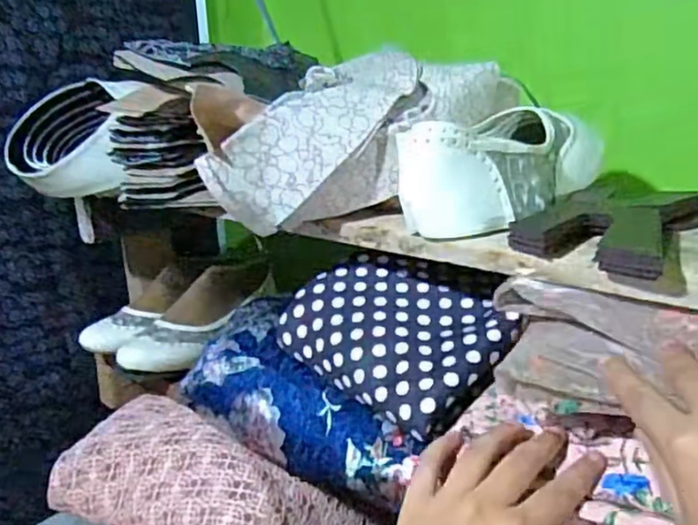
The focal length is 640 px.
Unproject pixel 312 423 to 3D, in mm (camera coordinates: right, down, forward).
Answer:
(-29, 128, 507)

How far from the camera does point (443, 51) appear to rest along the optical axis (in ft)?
3.18

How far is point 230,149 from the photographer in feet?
1.51

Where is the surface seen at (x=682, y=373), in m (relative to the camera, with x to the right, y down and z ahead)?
(0.162, 0.054, 0.312)

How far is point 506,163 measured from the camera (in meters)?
0.46

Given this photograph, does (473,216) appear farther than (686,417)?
Yes

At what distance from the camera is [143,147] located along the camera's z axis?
1.950ft

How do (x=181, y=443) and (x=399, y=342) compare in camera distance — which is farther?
(x=181, y=443)

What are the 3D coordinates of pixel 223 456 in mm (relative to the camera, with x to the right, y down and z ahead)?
(-111, 172, 567)

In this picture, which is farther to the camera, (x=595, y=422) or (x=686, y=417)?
(x=595, y=422)

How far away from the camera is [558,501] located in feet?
1.07

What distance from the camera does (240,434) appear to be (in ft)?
1.80

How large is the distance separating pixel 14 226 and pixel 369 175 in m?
0.48

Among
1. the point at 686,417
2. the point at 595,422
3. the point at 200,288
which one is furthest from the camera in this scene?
the point at 200,288

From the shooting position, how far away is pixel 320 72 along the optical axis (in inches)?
21.65

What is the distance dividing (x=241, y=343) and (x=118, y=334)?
23.9 cm

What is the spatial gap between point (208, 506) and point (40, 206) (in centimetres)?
44.3

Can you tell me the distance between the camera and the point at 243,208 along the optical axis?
1.559 feet

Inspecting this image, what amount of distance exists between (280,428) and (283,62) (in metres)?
0.35

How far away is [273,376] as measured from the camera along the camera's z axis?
54.4 cm

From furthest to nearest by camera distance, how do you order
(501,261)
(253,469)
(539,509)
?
(253,469)
(501,261)
(539,509)

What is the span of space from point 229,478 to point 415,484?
247mm

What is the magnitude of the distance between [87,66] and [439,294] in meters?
0.56
